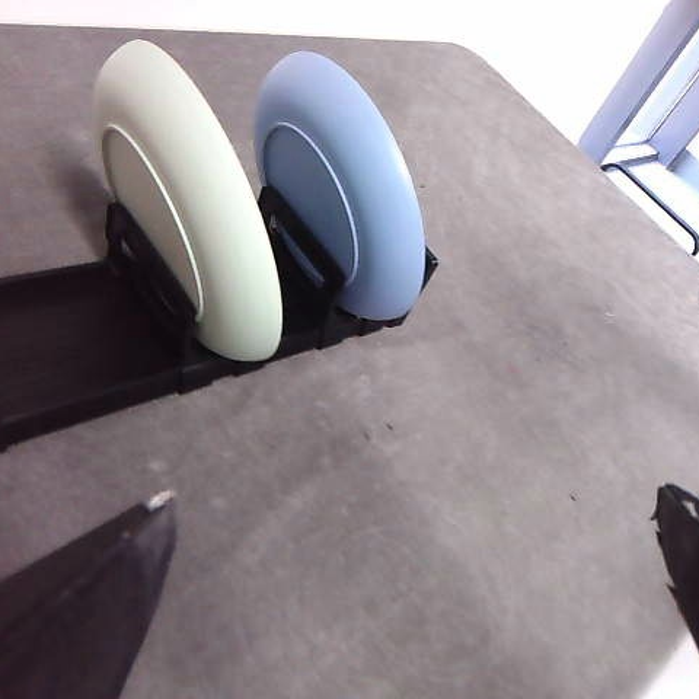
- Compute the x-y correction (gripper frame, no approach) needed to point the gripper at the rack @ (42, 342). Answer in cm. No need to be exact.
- Left: 24 cm, down: 7 cm.
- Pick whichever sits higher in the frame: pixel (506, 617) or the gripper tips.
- The gripper tips.
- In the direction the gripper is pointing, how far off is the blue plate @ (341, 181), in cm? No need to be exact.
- Approximately 32 cm.
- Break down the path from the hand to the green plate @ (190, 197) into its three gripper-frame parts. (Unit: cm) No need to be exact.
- Left: 11 cm, up: 3 cm, forward: 23 cm.
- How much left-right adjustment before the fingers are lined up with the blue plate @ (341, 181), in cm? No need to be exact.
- Left: 5 cm.
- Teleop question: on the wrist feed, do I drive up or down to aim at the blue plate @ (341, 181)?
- Up.
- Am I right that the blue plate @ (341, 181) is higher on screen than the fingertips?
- Yes.
